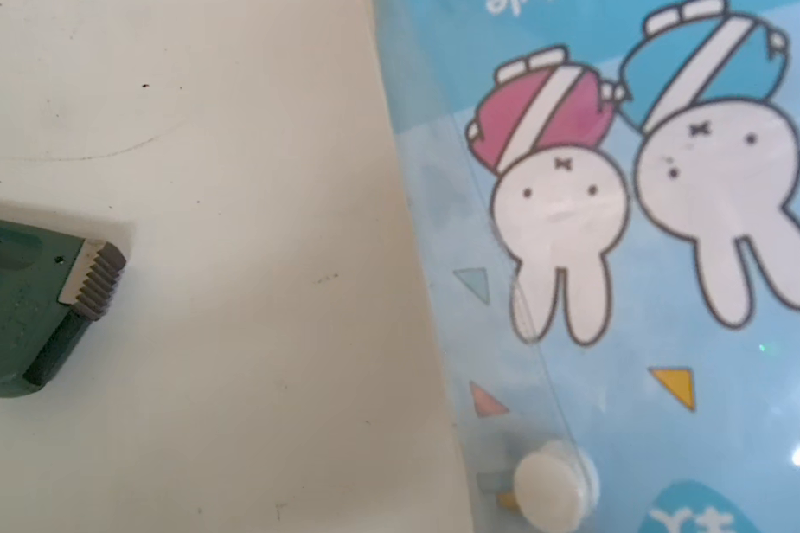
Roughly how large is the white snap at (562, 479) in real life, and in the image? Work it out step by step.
Actual size: about 1.5 cm
Endpoints: (525, 519), (586, 455)
Size in the image = sqrt((586 - 525)^2 + (519 - 455)^2) = 88 px
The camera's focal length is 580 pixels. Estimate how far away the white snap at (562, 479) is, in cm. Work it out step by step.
Distance from the camera = focal length * actual size / size in the image = 580 * 1.5 / 88 = 9.9 cm
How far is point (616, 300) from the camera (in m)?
0.098
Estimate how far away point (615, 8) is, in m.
0.097
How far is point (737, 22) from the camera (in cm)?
9.2
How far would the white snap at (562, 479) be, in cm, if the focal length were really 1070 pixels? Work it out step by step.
Distance from the camera = focal length * actual size / size in the image = 1070 * 1.5 / 88 = 18.2 cm
